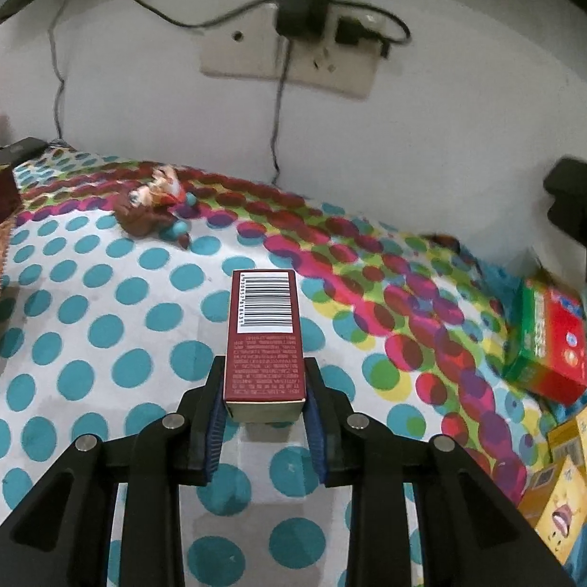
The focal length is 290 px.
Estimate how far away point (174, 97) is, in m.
0.27
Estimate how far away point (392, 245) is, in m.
0.25
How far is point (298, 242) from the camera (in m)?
0.23
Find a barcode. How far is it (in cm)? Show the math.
Pixel: (263, 291)
Opposite edges: (238, 302), (291, 302)
Apparent size = 291 - 238 = 53 px
Actual size ≈ 2.1 cm
Depth = focal length · actual size / apparent size = 290 · 2.1 / 53 = 11.5 cm
